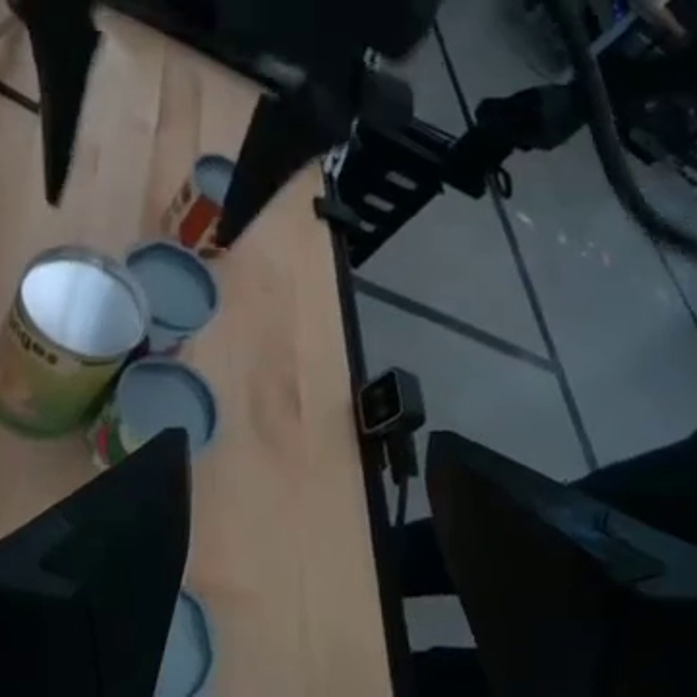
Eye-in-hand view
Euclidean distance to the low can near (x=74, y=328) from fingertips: 0.226 metres.
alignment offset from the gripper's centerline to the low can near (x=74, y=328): Left by 0.103 metres, down by 0.037 metres.
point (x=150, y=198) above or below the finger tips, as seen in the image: Above.
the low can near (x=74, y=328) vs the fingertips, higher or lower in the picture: Higher.
